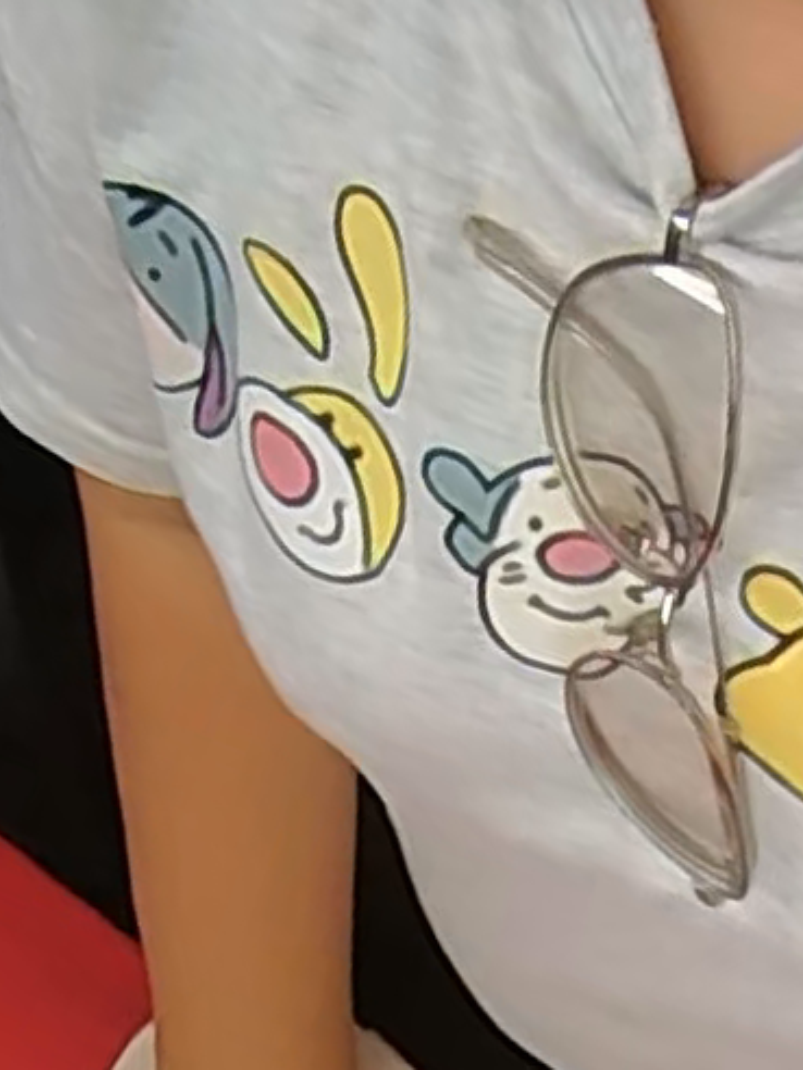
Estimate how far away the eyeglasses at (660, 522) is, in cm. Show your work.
Edge pixels: (601, 259), (735, 901)
Actual size: about 11.5 cm
Apparent size = sqrt((735 - 601)^2 + (901 - 259)^2) = 656 px
Focal length: about 1510 px
Distance = focal length * actual size / apparent size = 1510 * 11.5 / 656 = 26.5 cm
